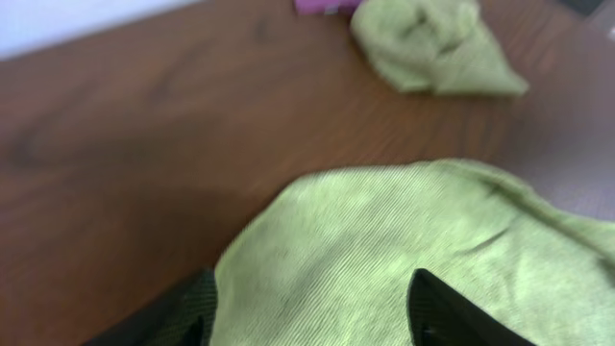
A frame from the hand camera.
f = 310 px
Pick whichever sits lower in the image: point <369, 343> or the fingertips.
Point <369, 343>
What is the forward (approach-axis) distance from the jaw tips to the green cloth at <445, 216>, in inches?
Approx. 5.6 in
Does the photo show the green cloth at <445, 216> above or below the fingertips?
Above
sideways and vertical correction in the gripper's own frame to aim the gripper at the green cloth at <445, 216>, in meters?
Right by 0.111 m and down by 0.071 m
